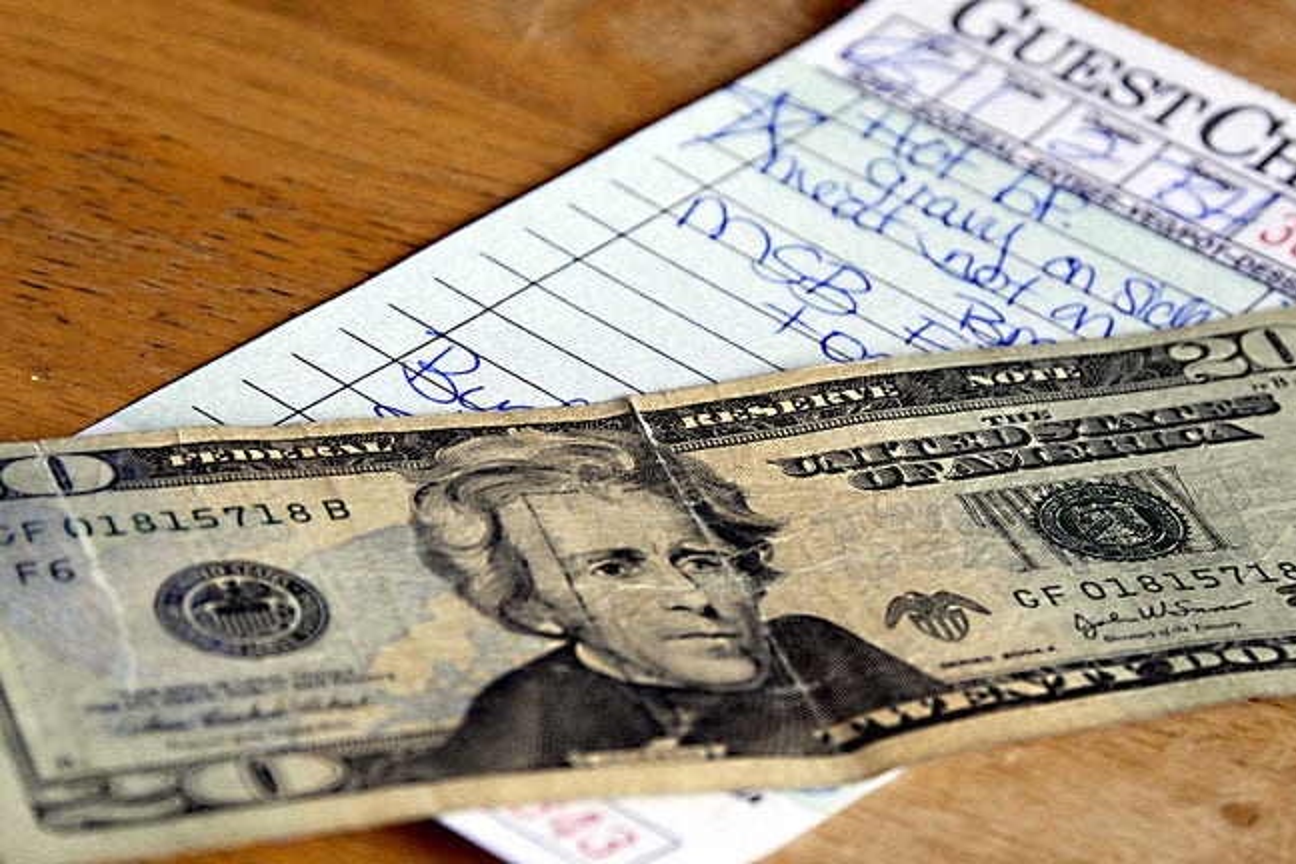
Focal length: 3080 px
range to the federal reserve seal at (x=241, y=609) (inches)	13.0
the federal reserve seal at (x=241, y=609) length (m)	0.019
